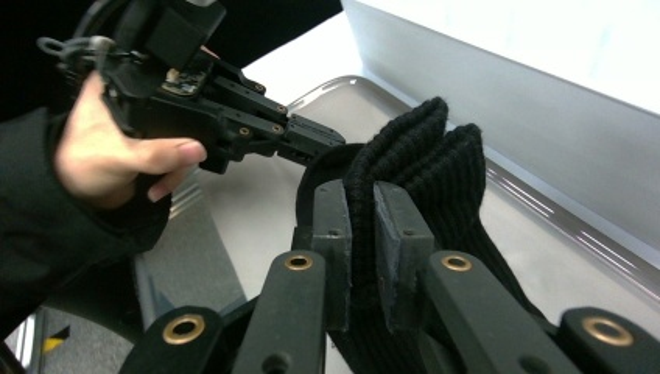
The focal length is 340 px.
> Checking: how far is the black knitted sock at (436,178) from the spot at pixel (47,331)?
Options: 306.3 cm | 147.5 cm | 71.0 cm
147.5 cm
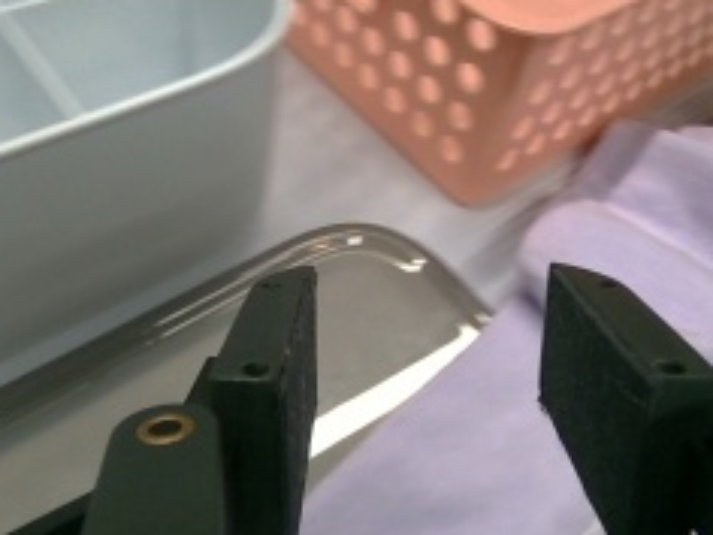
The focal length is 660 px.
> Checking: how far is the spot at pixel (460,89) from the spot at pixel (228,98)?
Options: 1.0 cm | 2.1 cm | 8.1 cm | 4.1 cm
8.1 cm
